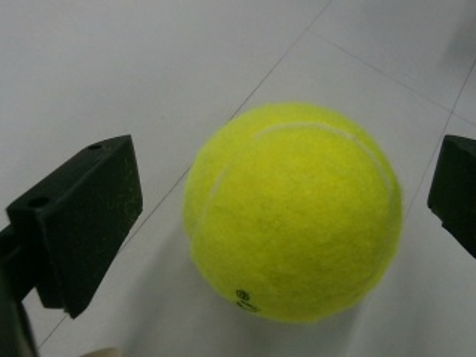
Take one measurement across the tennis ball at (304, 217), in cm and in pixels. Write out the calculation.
Physical size ≈ 5.8 cm
Edge pixels: (194, 162), (388, 259)
Size in pixels = √((388 − 194)² + (259 − 162)²) = 217 px
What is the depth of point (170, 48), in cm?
16.4
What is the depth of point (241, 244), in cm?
7.4
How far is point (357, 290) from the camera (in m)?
0.081
